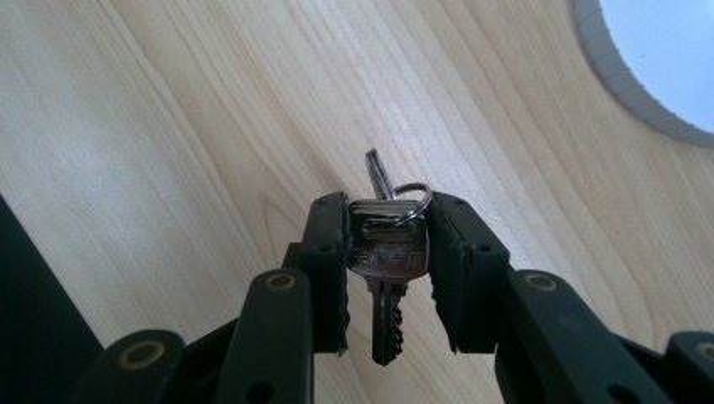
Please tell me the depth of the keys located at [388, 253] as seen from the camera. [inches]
3.9

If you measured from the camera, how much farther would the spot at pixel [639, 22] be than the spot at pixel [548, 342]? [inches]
4.4

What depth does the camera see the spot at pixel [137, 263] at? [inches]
6.7

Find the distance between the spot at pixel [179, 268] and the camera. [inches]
6.7

